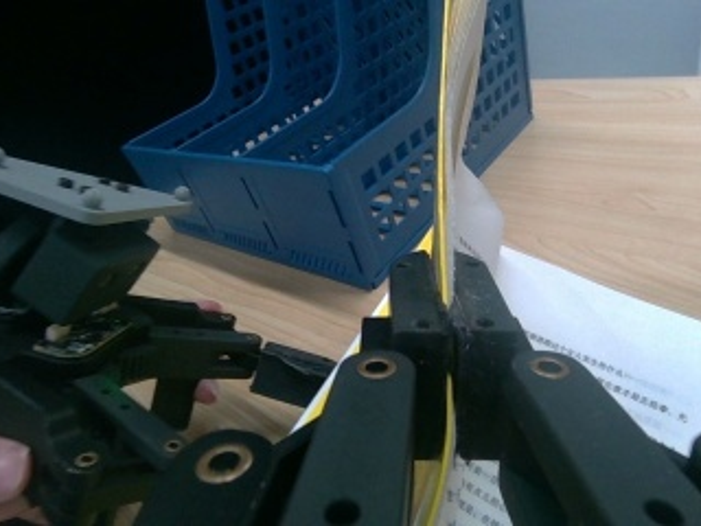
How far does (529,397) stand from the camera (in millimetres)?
62

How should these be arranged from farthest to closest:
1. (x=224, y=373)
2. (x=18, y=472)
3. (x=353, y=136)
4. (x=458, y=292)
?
(x=353, y=136) → (x=224, y=373) → (x=18, y=472) → (x=458, y=292)

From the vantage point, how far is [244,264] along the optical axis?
1.266 feet

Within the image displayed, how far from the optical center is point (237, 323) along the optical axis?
0.328 meters

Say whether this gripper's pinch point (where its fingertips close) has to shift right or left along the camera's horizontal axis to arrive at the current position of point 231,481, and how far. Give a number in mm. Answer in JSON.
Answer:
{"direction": "left", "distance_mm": 32}

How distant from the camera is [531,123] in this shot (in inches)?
16.75

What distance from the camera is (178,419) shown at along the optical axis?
22.6 centimetres

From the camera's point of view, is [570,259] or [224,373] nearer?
[224,373]

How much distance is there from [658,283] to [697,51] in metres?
1.651

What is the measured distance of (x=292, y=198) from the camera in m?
0.297

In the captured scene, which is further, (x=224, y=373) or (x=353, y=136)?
(x=353, y=136)

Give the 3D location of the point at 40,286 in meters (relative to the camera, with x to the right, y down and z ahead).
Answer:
(-0.099, 0.007, 0.162)

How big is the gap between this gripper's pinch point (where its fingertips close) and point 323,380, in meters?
0.117

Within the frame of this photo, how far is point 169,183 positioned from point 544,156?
1.006 ft

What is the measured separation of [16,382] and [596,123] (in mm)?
420

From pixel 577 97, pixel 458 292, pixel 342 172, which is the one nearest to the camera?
pixel 458 292

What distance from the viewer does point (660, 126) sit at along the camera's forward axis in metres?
0.356

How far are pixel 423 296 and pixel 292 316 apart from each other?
23.3cm

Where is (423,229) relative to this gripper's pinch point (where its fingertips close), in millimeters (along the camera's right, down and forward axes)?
(34, -31, 227)

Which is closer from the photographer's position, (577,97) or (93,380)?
(93,380)

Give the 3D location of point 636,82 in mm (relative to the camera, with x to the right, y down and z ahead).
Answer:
(271, -172, 426)

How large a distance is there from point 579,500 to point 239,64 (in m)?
0.515

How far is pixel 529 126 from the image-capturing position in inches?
16.59

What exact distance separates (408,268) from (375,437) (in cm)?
5.5

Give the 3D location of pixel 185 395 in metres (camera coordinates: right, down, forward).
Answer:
(-0.074, 0.060, 0.223)

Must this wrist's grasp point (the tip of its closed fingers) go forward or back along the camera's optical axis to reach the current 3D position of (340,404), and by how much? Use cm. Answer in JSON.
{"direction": "back", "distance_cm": 4.9}

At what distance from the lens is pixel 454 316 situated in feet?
0.270
